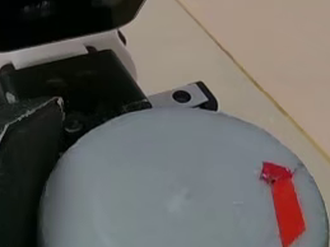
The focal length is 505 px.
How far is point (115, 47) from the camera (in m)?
0.157
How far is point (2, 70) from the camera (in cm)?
14.4
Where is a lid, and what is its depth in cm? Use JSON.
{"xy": [180, 226], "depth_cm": 7.6}
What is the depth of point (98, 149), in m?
0.085
